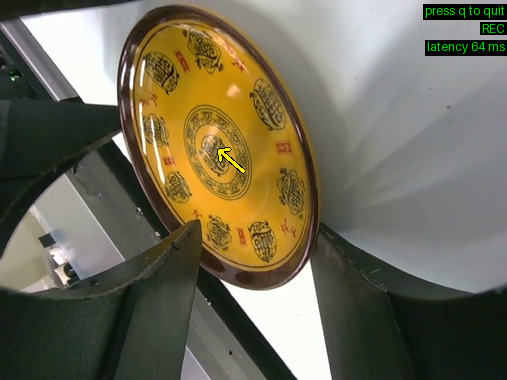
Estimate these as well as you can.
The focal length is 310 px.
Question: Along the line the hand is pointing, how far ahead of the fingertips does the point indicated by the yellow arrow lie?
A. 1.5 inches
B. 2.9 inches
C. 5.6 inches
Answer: A. 1.5 inches

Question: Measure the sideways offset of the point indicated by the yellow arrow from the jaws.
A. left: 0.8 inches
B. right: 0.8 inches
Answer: A. left: 0.8 inches

